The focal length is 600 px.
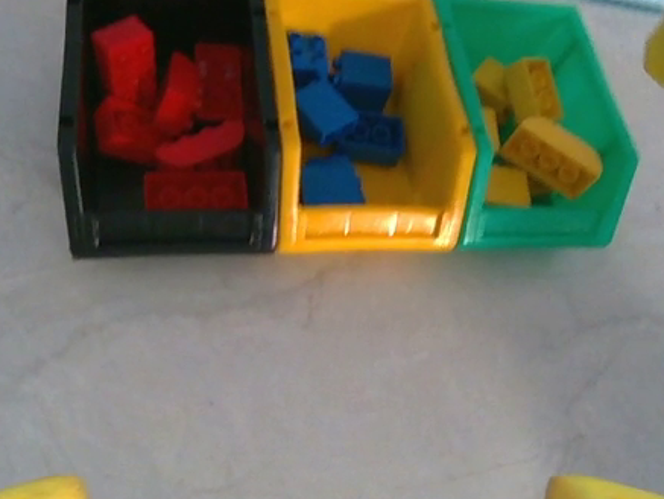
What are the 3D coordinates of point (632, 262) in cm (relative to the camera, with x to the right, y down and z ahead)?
(23.4, 1.0, 46.9)

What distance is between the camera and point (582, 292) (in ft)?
1.461

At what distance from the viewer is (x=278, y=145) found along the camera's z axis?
0.344 metres

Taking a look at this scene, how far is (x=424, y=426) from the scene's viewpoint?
0.370 meters

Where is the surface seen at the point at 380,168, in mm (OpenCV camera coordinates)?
(36, -60, 448)

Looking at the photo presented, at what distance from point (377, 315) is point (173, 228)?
0.143 metres

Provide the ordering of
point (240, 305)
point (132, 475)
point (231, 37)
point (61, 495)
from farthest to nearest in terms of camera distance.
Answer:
1. point (231, 37)
2. point (240, 305)
3. point (132, 475)
4. point (61, 495)

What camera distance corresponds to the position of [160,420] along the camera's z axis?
334 millimetres

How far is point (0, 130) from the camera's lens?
1.293ft

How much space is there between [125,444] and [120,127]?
0.644ft

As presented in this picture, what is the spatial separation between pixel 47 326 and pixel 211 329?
96 millimetres

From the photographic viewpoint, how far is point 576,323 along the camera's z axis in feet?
1.416

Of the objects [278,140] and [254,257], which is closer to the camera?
[278,140]

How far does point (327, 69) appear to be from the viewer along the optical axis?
1.413 feet

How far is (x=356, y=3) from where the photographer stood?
424 millimetres

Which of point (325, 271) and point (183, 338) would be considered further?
point (325, 271)

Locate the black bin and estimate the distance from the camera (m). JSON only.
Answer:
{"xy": [75, 116], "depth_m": 0.321}

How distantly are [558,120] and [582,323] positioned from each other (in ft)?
0.484
